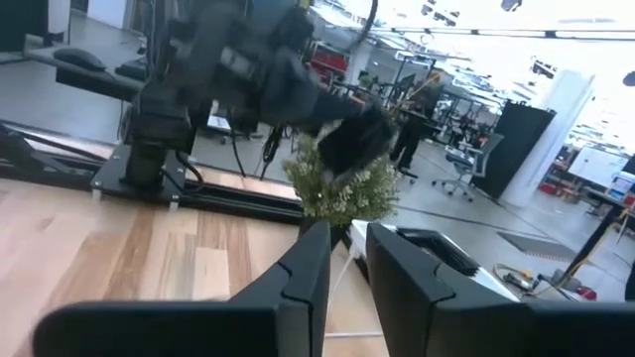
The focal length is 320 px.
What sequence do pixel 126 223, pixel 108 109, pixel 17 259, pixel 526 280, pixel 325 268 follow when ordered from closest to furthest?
1. pixel 325 268
2. pixel 17 259
3. pixel 126 223
4. pixel 526 280
5. pixel 108 109

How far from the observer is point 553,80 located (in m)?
4.307

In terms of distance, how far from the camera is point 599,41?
3.972m

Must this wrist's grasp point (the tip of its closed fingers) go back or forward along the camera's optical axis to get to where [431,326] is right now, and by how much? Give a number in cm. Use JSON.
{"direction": "back", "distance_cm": 4.9}

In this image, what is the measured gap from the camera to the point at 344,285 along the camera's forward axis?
487mm

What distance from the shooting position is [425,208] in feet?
11.593

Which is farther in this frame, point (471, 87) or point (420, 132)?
point (471, 87)

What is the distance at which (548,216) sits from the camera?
4.624 meters

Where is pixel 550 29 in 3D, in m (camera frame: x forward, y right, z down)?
(4.192, 3.102, -1.975)

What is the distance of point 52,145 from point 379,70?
15.107 ft

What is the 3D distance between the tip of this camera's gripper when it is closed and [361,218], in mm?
344

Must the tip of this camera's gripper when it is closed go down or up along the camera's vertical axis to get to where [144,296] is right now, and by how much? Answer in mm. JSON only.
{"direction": "down", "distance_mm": 105}

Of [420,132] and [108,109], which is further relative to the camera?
[420,132]

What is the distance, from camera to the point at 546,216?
4624 millimetres

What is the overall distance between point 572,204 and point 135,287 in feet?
18.502

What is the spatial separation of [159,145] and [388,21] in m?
5.414

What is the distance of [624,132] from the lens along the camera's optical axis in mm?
4039

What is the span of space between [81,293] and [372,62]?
15.730 feet

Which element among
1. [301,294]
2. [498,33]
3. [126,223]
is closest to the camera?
[301,294]

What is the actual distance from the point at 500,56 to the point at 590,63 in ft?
3.449

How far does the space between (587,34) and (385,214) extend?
516.1cm

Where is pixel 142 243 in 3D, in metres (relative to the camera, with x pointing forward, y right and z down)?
(0.411, -0.220, 0.082)

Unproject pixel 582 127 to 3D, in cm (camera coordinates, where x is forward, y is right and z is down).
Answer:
(427.3, 360.0, -69.7)

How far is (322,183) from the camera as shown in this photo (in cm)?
44.6

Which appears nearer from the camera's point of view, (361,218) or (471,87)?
(361,218)

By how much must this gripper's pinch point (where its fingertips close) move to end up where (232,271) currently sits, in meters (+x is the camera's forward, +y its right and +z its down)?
(0.316, -0.118, 0.103)

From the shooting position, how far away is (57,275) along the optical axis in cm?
32.5
